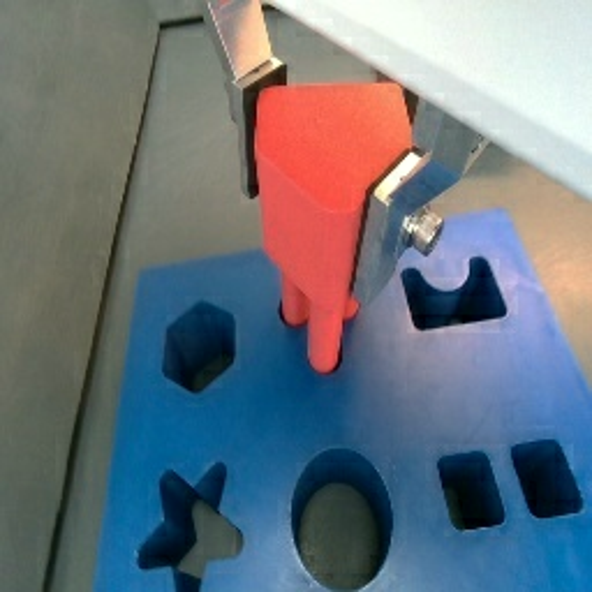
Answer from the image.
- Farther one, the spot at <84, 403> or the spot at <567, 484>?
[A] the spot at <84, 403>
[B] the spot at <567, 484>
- [A] the spot at <84, 403>
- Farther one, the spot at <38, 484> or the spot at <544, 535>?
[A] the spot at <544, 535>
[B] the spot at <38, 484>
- [B] the spot at <38, 484>
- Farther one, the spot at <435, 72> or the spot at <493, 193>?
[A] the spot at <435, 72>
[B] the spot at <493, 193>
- [B] the spot at <493, 193>
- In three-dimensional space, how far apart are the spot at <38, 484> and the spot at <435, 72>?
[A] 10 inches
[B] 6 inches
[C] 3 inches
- [A] 10 inches
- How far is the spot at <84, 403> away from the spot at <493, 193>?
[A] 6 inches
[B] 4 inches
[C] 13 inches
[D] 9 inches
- [C] 13 inches
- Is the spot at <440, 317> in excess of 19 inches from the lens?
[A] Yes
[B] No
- [B] No
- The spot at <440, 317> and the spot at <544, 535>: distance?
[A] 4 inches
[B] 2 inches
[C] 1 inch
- [A] 4 inches
